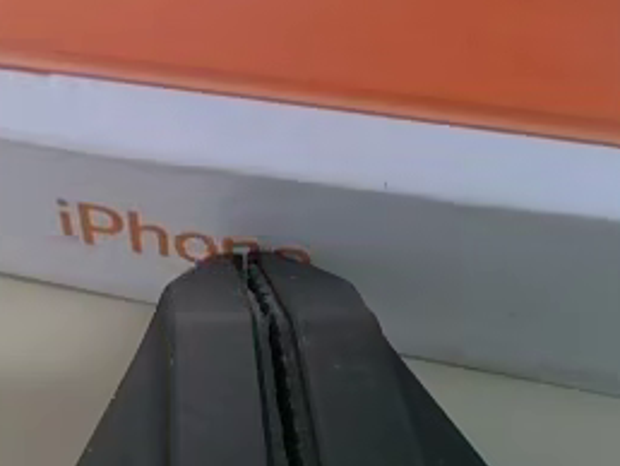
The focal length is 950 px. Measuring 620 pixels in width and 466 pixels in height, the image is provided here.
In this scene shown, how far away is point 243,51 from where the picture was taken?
9.9cm

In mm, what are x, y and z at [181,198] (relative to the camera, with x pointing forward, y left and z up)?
(95, 13, 3)

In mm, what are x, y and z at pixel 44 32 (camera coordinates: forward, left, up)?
(100, 29, 22)

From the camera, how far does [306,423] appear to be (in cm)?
6.8

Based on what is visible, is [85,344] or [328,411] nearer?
[328,411]

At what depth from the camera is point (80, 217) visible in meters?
0.10

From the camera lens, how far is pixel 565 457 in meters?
0.11

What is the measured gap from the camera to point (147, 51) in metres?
0.10

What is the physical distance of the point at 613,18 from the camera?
0.10 m

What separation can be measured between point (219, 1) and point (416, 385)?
51mm

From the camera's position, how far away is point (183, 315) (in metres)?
0.08

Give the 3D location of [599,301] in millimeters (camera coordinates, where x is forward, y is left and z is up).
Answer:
(98, -28, -7)

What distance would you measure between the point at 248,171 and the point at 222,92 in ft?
0.03

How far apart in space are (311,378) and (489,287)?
0.109 feet

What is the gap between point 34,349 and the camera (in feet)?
0.36

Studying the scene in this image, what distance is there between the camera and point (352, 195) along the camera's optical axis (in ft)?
0.29

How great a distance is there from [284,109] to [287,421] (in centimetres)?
3.6
